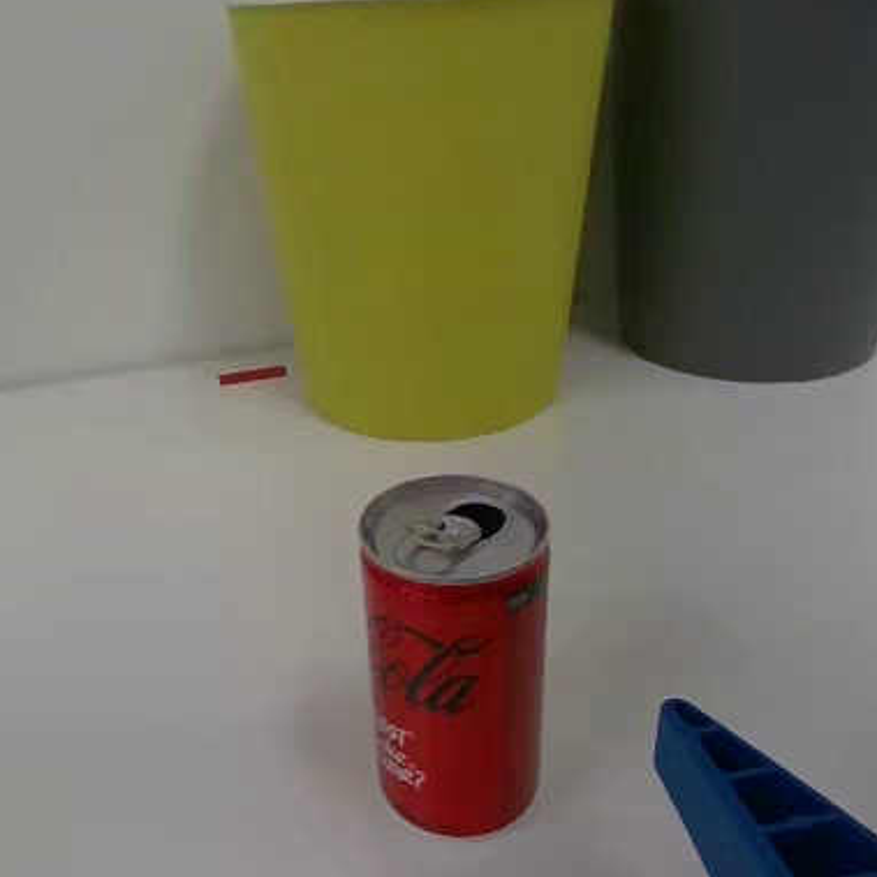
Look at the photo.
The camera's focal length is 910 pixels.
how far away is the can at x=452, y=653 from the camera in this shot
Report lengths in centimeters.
24.2 centimeters
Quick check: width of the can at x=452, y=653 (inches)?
2.0 inches
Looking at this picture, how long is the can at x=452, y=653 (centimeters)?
11.1 centimeters
